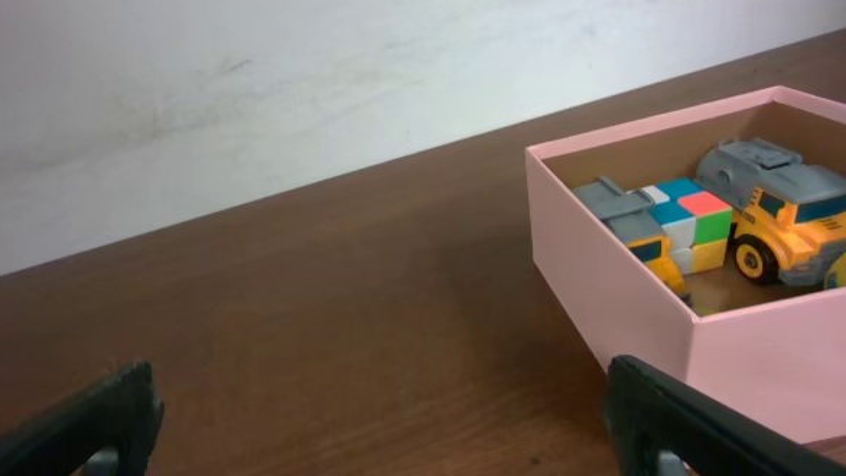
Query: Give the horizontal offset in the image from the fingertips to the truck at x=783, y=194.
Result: right: 24.5 cm
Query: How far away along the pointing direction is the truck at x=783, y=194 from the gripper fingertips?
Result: ~19.2 cm
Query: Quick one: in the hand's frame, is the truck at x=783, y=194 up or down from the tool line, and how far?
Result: down: 4.0 cm
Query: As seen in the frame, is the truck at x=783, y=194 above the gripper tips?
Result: yes
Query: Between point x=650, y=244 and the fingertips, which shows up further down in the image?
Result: the fingertips
